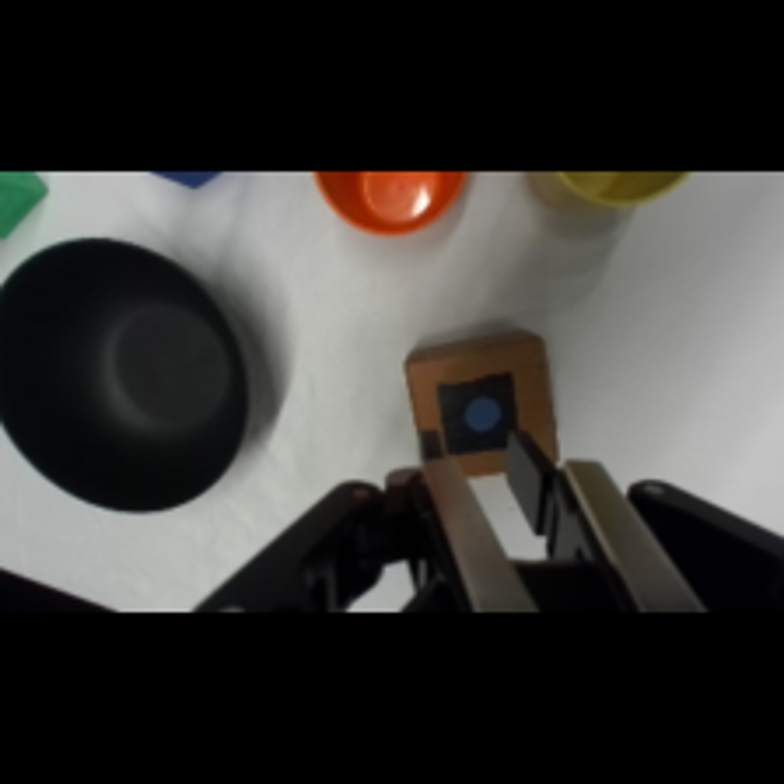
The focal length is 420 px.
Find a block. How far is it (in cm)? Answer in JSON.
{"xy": [467, 397], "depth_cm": 25.6}
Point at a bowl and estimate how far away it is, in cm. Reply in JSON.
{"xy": [124, 383], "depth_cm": 31.8}
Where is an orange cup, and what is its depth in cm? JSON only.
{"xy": [376, 201], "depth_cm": 27.2}
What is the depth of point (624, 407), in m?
0.293
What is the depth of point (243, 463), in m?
0.329
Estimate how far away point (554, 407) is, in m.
0.298
